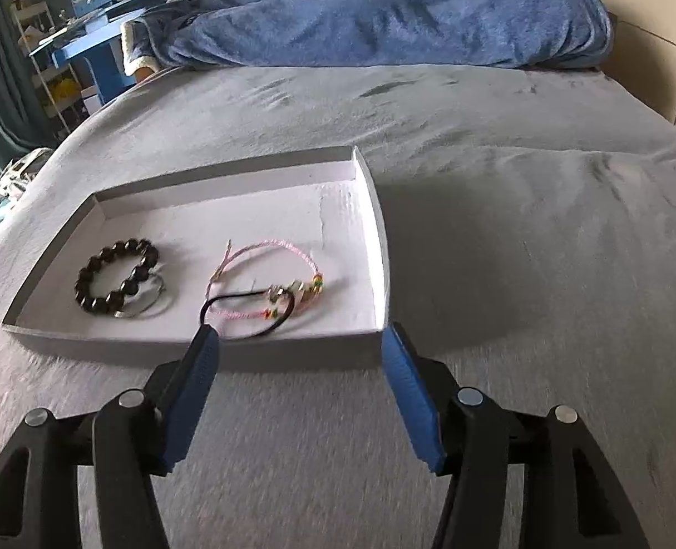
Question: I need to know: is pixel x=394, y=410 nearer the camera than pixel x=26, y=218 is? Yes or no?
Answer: Yes

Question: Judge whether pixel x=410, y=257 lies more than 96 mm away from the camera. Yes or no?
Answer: Yes

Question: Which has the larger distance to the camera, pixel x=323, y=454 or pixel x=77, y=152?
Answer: Pixel x=77, y=152

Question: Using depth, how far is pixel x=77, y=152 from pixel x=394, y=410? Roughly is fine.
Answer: 654 mm

